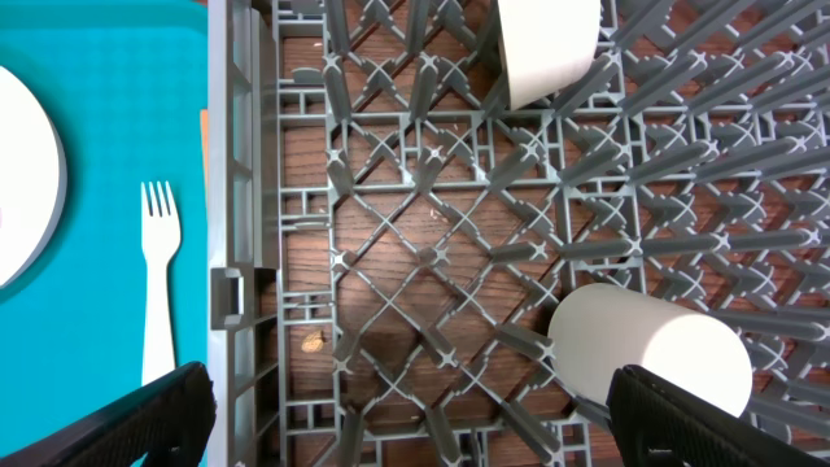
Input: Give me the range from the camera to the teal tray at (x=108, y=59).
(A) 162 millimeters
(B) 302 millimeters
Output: (B) 302 millimeters
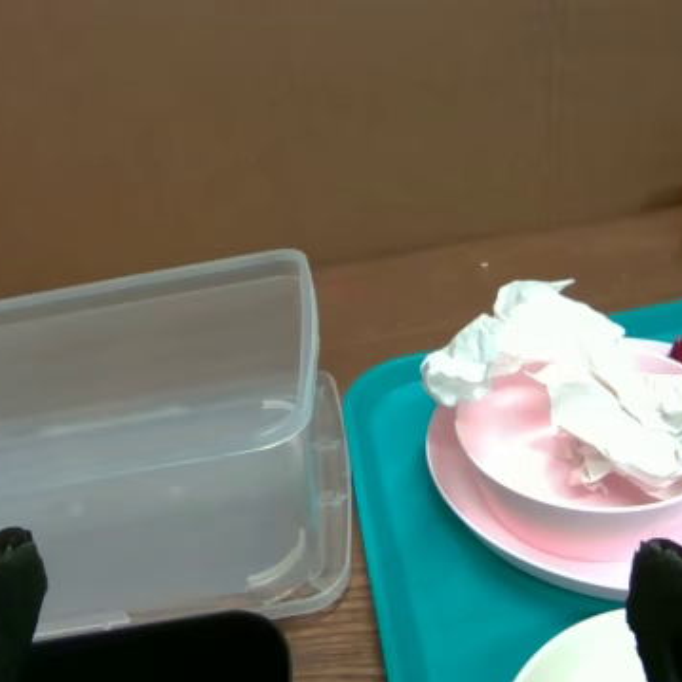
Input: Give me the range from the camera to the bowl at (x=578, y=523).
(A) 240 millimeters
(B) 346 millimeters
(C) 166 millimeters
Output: (A) 240 millimeters
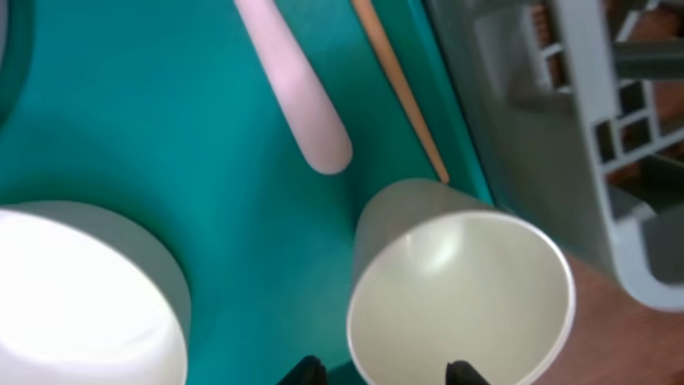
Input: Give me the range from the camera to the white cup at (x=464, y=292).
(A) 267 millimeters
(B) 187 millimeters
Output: (B) 187 millimeters
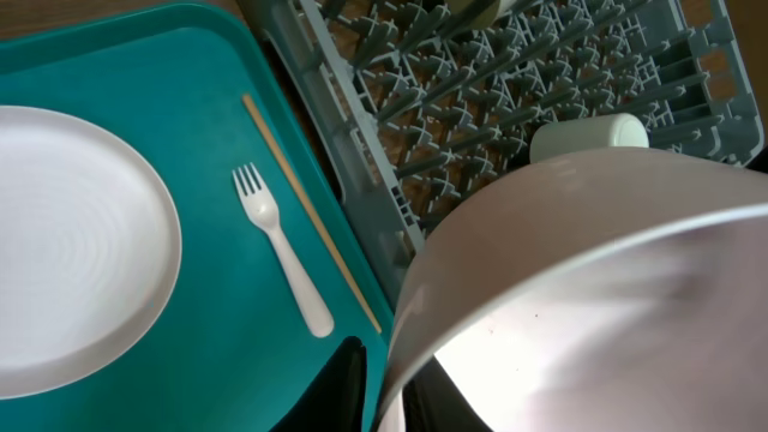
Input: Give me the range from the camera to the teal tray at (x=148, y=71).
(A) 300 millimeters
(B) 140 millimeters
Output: (A) 300 millimeters
